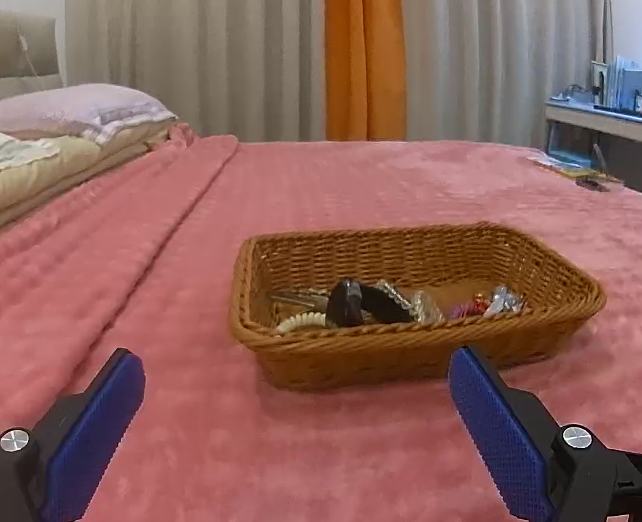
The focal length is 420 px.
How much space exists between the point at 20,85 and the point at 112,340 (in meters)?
1.391

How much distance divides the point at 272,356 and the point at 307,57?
192.9 cm

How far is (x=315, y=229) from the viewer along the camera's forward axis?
59.3 cm

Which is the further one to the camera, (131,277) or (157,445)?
(131,277)

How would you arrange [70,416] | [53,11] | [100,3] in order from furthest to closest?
1. [100,3]
2. [53,11]
3. [70,416]

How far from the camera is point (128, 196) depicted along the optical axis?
2.305 feet

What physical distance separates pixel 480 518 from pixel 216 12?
84.35 inches

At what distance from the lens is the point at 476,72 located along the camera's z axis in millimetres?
1959

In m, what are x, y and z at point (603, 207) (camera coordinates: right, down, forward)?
(0.577, -0.100, 0.713)

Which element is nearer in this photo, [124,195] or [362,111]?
[124,195]

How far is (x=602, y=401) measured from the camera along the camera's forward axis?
247mm

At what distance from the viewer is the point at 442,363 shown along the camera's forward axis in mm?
282

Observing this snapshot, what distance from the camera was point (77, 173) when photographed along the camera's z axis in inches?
26.76

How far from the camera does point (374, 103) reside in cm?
200.4

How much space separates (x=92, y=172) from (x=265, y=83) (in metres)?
1.389

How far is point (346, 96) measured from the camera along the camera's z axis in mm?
1986

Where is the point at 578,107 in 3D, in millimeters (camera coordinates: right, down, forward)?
(1313, -747, 1740)

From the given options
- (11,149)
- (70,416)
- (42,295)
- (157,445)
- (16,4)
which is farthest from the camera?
(16,4)

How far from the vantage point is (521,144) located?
2127 mm

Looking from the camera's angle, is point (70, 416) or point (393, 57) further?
point (393, 57)

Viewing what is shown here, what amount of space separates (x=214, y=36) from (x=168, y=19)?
26.9 centimetres

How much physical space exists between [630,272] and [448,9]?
1.963 metres

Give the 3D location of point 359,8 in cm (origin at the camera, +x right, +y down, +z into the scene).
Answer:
(20.5, -122.8, 179.4)
